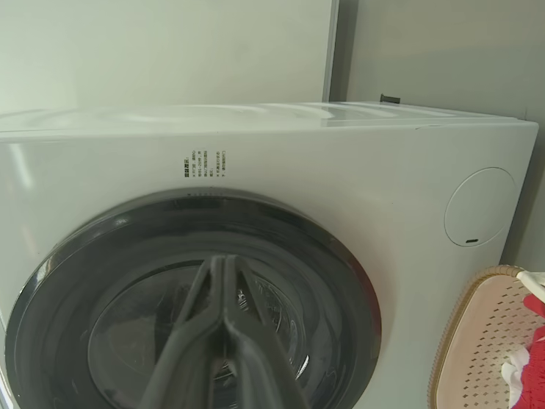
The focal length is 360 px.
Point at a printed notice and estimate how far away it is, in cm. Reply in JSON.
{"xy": [206, 162], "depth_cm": 39.8}
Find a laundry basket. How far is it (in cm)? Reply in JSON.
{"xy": [470, 393], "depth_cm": 50.4}
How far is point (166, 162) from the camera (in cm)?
39.3
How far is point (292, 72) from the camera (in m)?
0.986
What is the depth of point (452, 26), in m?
0.618
